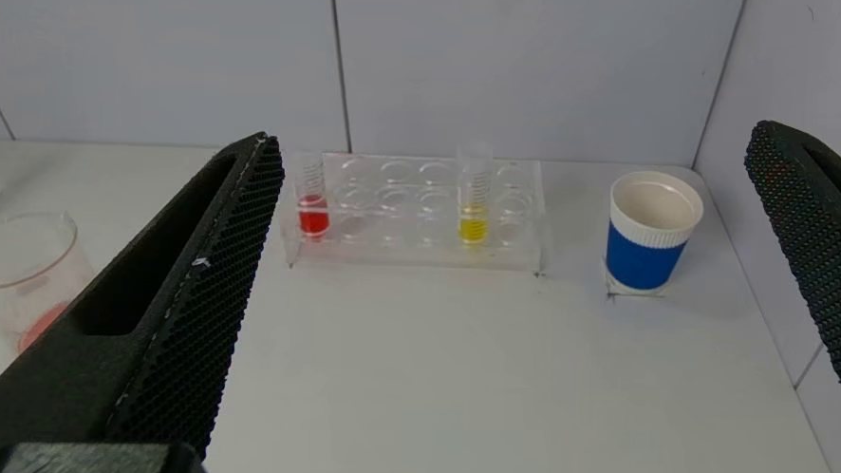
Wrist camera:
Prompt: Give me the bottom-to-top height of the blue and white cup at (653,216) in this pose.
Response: 89 millimetres

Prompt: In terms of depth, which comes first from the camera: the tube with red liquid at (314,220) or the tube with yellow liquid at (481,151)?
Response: the tube with red liquid

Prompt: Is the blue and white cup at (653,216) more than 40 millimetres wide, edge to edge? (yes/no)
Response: yes

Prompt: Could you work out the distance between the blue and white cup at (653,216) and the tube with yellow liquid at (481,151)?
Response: 233 millimetres

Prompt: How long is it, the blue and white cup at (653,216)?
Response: 108 millimetres

